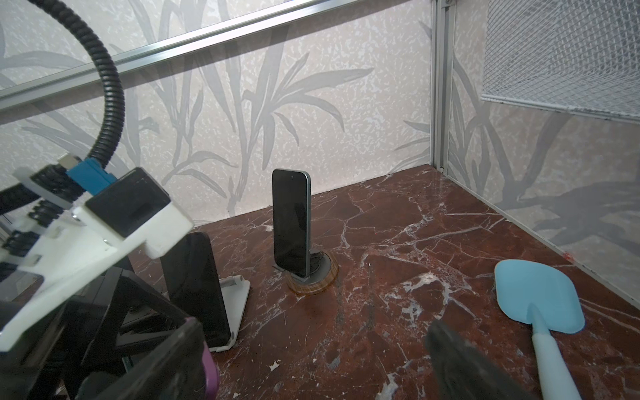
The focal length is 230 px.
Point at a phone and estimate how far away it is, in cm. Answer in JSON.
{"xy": [290, 182], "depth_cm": 31.5}
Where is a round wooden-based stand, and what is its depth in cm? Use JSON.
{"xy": [318, 281], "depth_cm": 36.0}
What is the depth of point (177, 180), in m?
0.620
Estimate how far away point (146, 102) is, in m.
0.531
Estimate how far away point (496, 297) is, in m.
0.282
